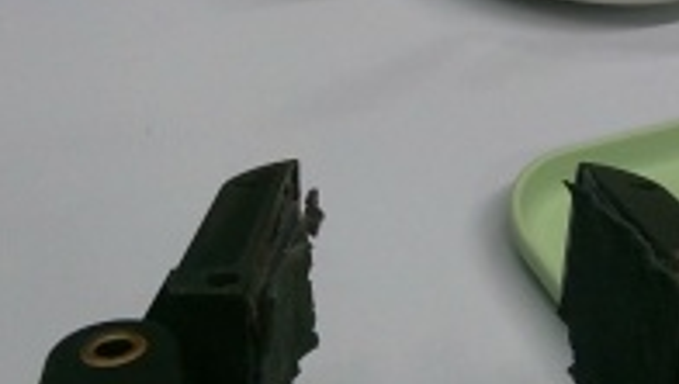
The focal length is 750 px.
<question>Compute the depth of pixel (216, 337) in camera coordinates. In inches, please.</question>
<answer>3.0 in</answer>
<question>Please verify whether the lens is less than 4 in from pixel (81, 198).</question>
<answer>No</answer>
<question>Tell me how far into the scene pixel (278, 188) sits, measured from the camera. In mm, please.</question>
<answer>99 mm</answer>
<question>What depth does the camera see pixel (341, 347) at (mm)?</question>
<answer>205 mm</answer>
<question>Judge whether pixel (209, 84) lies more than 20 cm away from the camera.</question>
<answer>Yes</answer>
